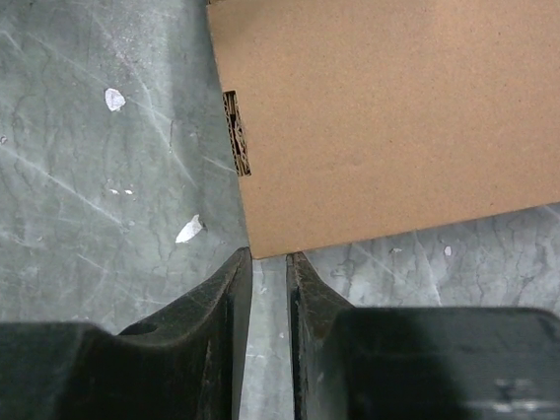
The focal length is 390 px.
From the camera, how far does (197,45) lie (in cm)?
18.4

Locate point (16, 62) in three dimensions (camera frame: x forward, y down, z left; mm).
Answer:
(179, -68, 122)

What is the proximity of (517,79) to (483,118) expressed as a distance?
0.062 ft

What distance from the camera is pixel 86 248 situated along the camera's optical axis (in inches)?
7.38

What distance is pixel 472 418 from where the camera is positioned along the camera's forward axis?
0.03 metres

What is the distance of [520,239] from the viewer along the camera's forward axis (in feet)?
0.66

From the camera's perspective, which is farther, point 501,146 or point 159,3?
point 159,3

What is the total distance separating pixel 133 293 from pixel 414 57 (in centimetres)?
16.2

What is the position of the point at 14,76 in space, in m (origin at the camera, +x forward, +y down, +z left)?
(0.180, -0.062, 0.124)

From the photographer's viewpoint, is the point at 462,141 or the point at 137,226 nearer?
the point at 462,141

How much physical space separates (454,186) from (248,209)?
75 millimetres

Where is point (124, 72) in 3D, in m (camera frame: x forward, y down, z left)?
(0.183, -0.065, 0.073)

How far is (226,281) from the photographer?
11.2 cm

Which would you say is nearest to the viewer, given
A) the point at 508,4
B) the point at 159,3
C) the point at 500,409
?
the point at 500,409

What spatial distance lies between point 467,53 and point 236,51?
8.3cm

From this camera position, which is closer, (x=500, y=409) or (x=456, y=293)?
(x=500, y=409)

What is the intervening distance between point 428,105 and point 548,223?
117mm

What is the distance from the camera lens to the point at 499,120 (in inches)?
5.50

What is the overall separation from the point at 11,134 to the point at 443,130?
19.0 centimetres

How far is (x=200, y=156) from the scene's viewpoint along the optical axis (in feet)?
0.61

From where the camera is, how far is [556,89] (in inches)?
5.49

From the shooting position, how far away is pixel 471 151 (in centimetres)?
14.0

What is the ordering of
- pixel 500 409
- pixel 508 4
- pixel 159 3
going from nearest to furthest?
1. pixel 500 409
2. pixel 508 4
3. pixel 159 3
